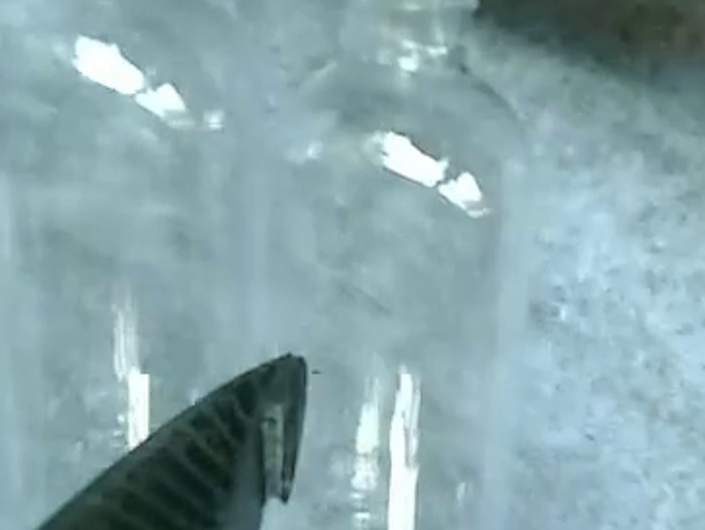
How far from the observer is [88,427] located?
17.1cm

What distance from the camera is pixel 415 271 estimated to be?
15.8cm

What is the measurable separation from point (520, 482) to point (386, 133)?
2.91 inches

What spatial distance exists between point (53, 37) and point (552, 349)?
10.3 cm

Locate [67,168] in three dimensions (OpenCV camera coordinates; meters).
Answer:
(-0.049, -0.017, 0.153)

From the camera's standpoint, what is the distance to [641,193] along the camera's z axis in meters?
0.151

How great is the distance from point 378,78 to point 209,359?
0.200ft

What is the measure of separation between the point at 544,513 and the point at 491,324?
0.042m

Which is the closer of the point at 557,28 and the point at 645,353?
the point at 557,28

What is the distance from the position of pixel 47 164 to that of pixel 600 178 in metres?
0.096

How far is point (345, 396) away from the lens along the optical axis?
167 millimetres

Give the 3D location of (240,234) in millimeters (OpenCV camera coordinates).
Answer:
(-20, -5, 157)

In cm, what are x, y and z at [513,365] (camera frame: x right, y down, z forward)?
(3.0, 1.9, 16.4)

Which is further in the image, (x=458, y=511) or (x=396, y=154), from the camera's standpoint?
(x=458, y=511)

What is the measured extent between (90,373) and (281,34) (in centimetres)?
7.3

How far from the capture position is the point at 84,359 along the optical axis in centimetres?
16.6

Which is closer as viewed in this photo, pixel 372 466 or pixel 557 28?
pixel 557 28

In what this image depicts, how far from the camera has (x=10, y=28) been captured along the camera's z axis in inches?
5.72

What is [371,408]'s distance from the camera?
0.551 ft

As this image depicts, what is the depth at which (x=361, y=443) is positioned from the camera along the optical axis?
17.1 cm

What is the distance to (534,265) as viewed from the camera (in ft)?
0.513
